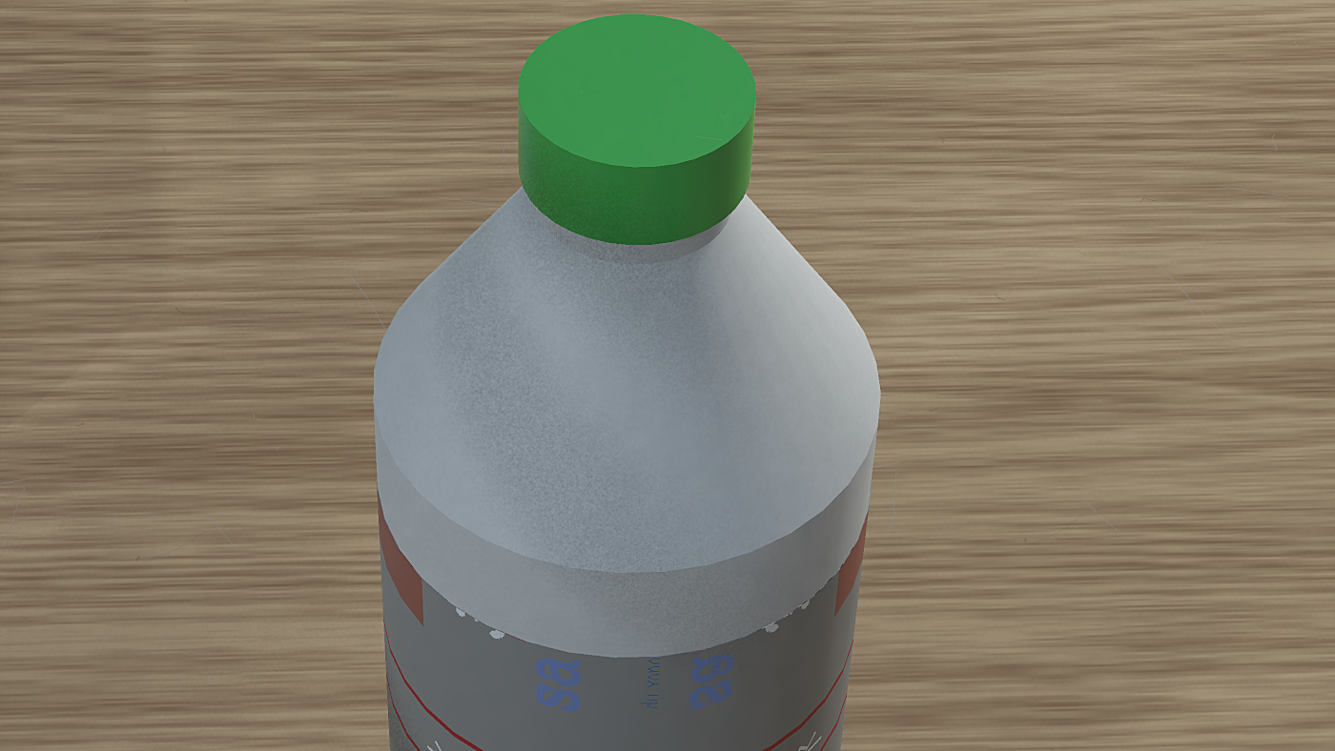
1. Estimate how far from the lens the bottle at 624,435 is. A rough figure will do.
0.40 m
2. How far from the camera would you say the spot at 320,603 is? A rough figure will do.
0.55 m
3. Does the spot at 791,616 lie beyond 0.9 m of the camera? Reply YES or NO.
NO
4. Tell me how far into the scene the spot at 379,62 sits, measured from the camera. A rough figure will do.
0.66 m
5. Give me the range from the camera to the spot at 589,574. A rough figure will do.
0.40 m
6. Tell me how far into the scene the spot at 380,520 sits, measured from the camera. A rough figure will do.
0.43 m
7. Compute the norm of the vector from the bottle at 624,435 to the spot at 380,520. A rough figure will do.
0.05 m
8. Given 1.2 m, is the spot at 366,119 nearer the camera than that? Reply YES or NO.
YES
